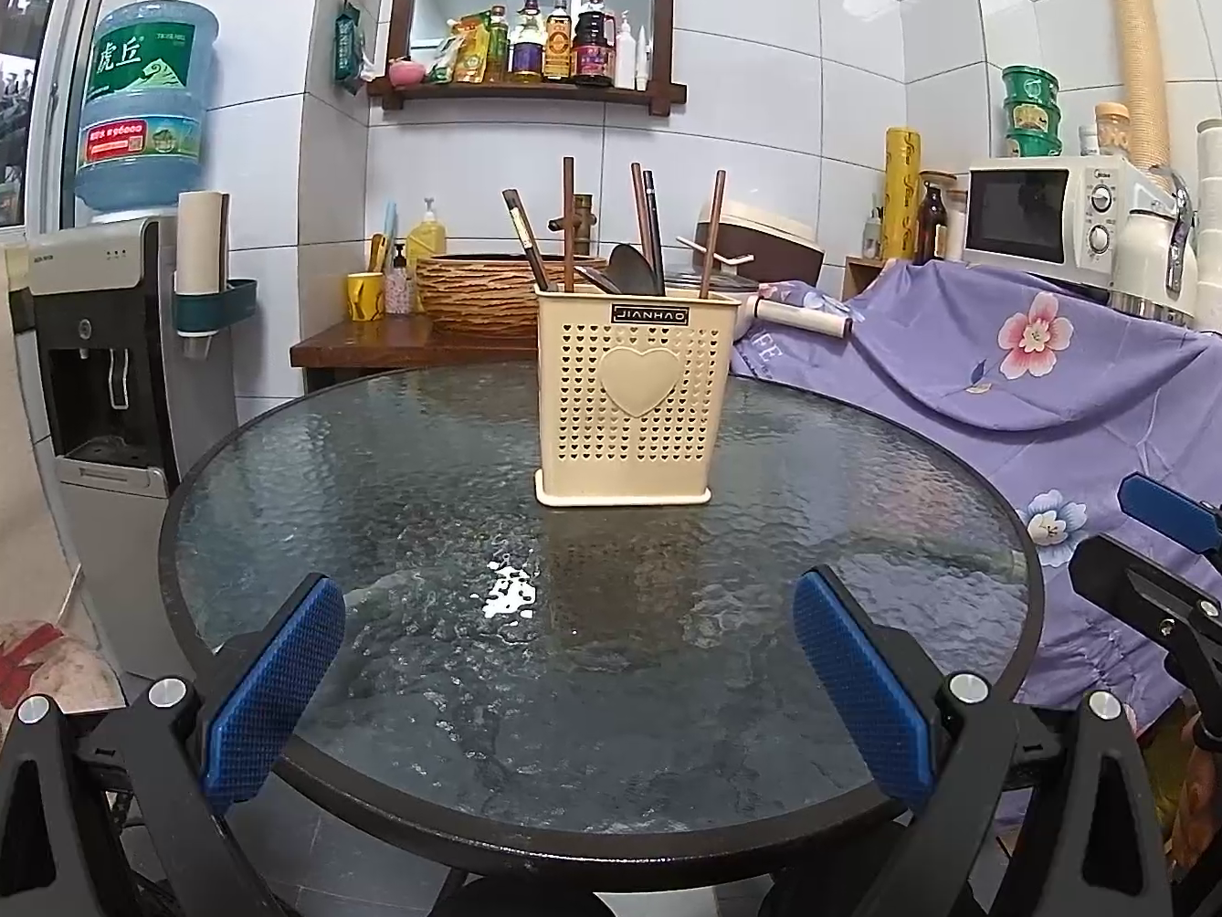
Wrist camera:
Which way, right or left, should the robot turn its wrist to bring the purple floral cloth at <1029, 384> to the middle of the picture? Answer: right
To look directly at the purple floral cloth at <1029, 384>, should a person facing the camera head-on turn left or right? Answer: left
